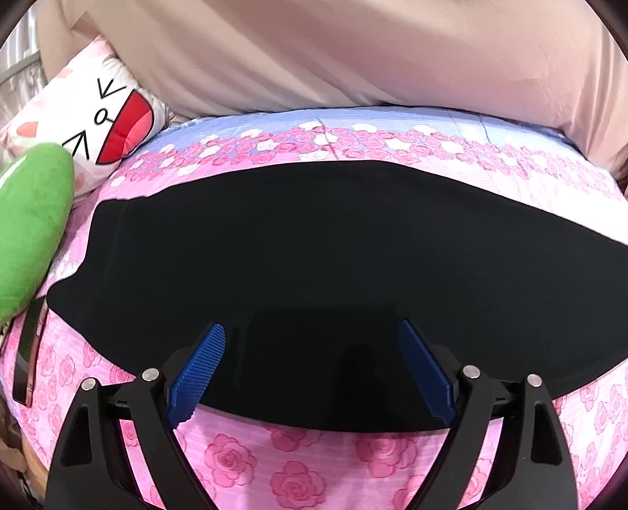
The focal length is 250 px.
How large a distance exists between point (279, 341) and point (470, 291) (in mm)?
144

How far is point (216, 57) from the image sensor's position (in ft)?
1.10

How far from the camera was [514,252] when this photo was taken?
0.579 ft

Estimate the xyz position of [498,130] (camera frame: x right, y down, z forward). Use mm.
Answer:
(377, -251, 354)

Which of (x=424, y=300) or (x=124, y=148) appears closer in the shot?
(x=424, y=300)

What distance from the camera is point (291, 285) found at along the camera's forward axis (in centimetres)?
18.2

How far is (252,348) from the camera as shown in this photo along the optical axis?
6.08 inches

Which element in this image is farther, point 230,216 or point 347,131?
point 347,131

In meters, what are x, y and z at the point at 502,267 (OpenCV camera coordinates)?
(0.163, 0.011, 0.170)

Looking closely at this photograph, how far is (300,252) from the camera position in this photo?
0.650ft

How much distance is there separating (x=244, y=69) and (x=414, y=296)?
479 millimetres

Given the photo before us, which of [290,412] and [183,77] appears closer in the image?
[290,412]

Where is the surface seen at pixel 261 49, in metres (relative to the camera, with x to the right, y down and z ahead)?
(-0.092, -0.367, 0.325)

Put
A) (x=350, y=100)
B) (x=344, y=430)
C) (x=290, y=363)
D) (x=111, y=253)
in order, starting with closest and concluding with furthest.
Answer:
(x=344, y=430), (x=290, y=363), (x=111, y=253), (x=350, y=100)

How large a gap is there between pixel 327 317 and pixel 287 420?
7.3cm

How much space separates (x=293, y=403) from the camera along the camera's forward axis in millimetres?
130

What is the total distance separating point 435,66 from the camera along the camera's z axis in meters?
0.29

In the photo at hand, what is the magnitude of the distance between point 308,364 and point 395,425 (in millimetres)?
67

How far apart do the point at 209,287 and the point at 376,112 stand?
43.5cm

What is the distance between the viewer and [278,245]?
204mm

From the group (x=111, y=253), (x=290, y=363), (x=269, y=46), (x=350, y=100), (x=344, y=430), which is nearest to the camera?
(x=344, y=430)

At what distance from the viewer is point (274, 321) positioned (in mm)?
165

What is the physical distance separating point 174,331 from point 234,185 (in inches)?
6.41
